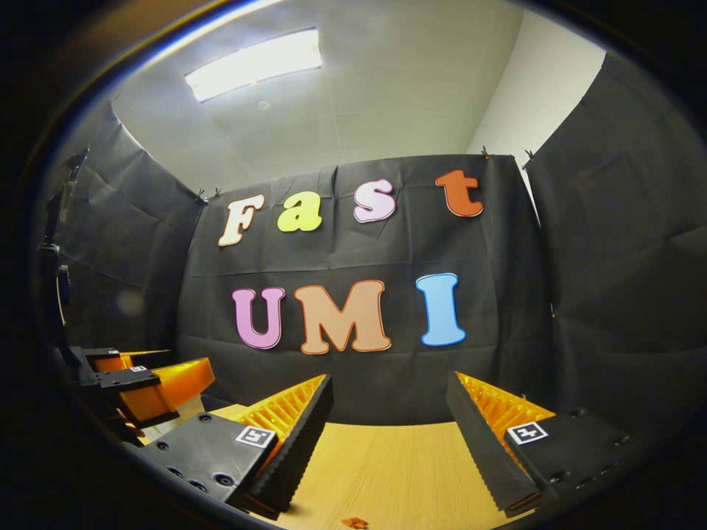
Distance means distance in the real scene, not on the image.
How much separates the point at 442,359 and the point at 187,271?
144.5cm

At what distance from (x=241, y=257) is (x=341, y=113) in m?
1.57

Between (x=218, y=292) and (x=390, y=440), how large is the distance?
105.9 centimetres

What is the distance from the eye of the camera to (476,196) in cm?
95.3

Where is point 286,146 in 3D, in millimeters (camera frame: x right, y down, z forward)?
(-675, -1315, 2041)

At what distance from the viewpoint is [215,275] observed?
3.709 ft

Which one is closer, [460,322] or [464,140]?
[460,322]

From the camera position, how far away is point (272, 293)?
3.258ft

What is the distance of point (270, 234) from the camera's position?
1.13 meters

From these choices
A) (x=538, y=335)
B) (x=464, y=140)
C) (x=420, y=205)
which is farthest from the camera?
(x=464, y=140)

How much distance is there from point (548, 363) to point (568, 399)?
203 mm

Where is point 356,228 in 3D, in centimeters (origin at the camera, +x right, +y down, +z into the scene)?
(1.0, -17.9, 103.1)

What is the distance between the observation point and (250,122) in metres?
1.63

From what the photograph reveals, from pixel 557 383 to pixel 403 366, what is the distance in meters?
0.63

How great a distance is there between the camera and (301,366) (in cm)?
85.5

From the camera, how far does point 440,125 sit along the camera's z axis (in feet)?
5.83

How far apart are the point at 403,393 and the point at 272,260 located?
83.3 centimetres

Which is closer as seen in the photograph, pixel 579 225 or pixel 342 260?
pixel 579 225

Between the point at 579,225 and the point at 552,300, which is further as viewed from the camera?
the point at 552,300

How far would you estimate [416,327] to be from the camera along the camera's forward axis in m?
0.81

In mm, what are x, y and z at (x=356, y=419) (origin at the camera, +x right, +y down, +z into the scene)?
(-7, 640, 727)

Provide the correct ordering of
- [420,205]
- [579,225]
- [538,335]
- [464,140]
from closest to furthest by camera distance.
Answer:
[579,225] → [538,335] → [420,205] → [464,140]

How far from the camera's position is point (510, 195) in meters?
0.88
